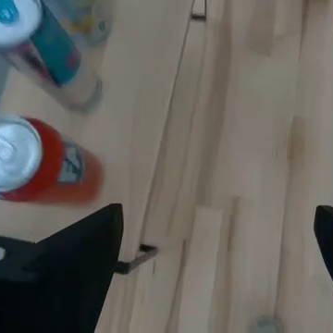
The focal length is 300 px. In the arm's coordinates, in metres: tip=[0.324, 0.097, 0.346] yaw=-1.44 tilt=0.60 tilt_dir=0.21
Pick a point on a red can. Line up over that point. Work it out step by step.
Red can: pixel (27, 159)
Spot straight below the gripper: (221, 240)
Gap right in the image ≈ -0.135 m
Gap up in the image ≈ 0.049 m
Image right, in the arm's axes = (cos(yaw), sin(yaw)) = (cos(-1.44), sin(-1.44)) = (0.130, -0.991)
Image up, in the arm's axes = (-sin(yaw), cos(yaw)) = (0.991, 0.130)
Move = gap right · image right + gap up · image up = -0.135 · (0.130, -0.991) + 0.049 · (0.991, 0.130) = (0.031, 0.140) m
Target = tip + move = (0.324, 0.097) + (0.031, 0.140) = (0.355, 0.237) m
Length of the move = √(0.031² + 0.140²) = 0.143 m
Lined up before the move (within 0.02 m)? 0.143 ≥ 0.02, so no
